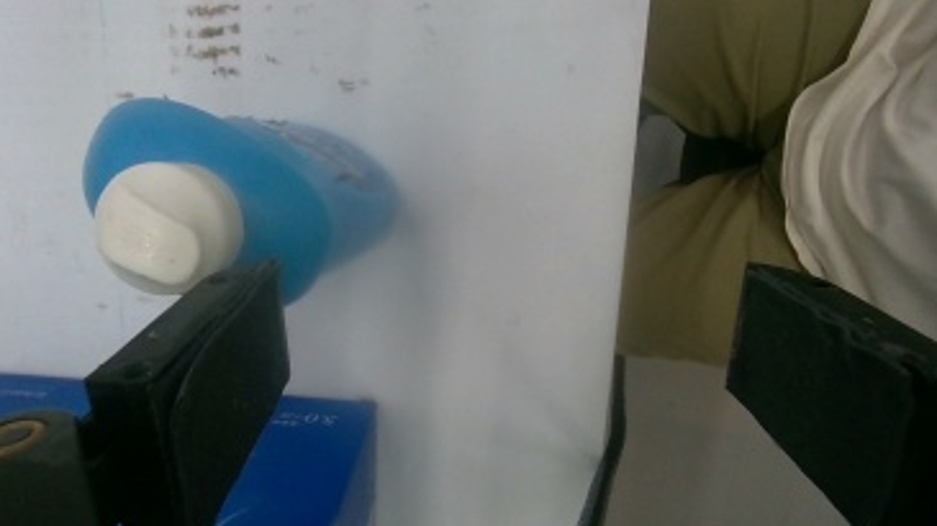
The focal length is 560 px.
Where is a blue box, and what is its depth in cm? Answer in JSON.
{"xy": [299, 504], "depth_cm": 24.4}
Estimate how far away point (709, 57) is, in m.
0.445
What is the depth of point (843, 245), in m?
0.392
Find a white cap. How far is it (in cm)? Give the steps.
Position in the image: (170, 221)
Opposite edges: (105, 260), (226, 187)
Apparent span = sqrt((226 - 105)^2 + (260 - 187)^2) = 141 px
Actual span: about 3.2 cm
Depth = focal length * actual span / apparent span = 560 * 3.2 / 141 = 12.7 cm
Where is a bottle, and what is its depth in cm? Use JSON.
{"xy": [219, 191], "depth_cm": 13.9}
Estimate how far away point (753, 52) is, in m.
0.433
